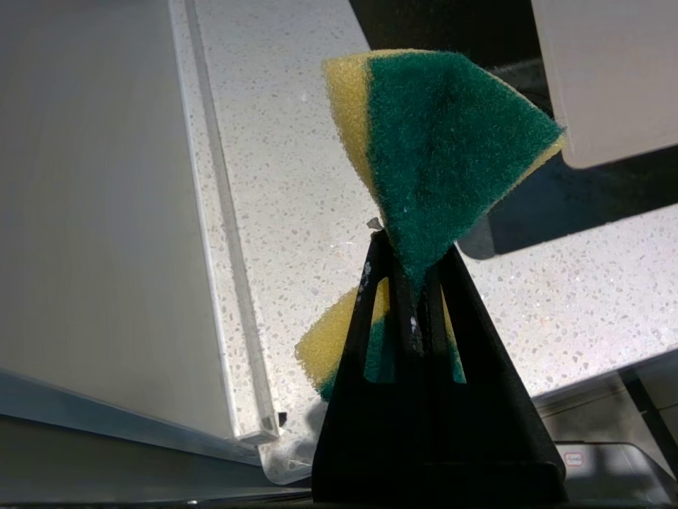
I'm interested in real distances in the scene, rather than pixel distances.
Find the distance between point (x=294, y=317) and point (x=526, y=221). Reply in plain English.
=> The estimated distance from point (x=526, y=221) to point (x=294, y=317) is 19.2 cm.
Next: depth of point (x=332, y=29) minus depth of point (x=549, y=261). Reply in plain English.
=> Relative to the camera, point (x=332, y=29) is deeper than point (x=549, y=261) by 15.5 cm.
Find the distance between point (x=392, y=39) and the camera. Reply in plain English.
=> The z-distance from the camera to point (x=392, y=39) is 48.1 cm.
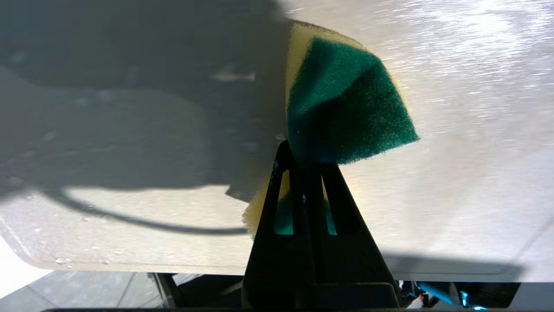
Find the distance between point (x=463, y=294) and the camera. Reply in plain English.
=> The z-distance from the camera to point (x=463, y=294) is 41.8 cm.
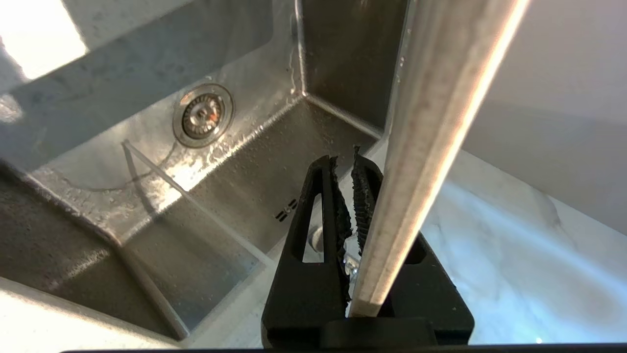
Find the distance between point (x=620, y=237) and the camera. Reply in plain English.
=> The z-distance from the camera to point (x=620, y=237) is 59.9 cm.
